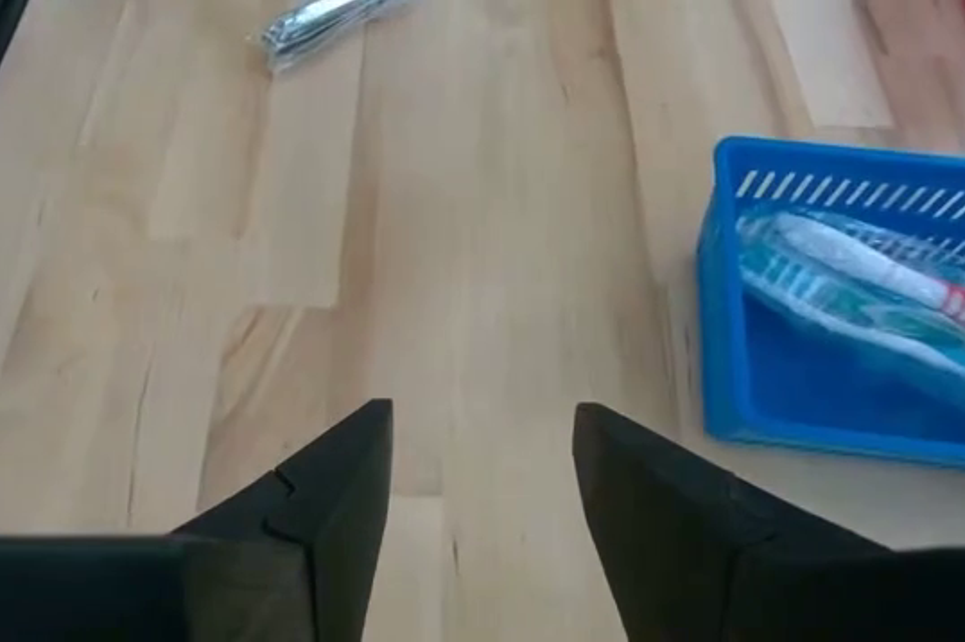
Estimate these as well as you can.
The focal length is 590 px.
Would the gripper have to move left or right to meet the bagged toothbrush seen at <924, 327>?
right

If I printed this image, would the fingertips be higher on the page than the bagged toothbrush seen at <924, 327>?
no

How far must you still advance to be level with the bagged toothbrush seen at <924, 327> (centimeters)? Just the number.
8.8

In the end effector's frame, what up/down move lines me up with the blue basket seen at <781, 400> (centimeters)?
5.5 down

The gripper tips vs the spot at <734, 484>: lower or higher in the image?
higher

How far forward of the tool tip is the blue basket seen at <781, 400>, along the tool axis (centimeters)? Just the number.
11.0

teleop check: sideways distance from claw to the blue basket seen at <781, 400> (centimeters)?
12.5 to the right

